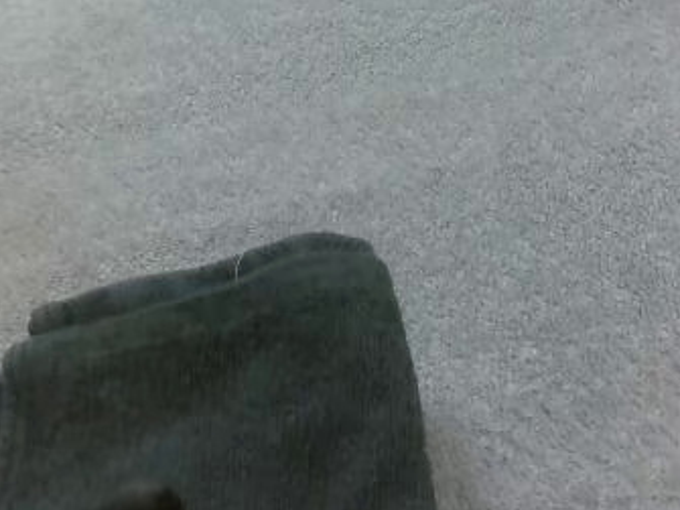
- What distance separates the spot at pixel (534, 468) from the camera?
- 30.4 centimeters
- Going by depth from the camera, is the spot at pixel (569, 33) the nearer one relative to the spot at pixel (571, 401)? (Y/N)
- N
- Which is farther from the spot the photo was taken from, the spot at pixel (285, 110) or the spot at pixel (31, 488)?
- the spot at pixel (285, 110)
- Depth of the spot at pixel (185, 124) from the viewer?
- 40.5 centimeters
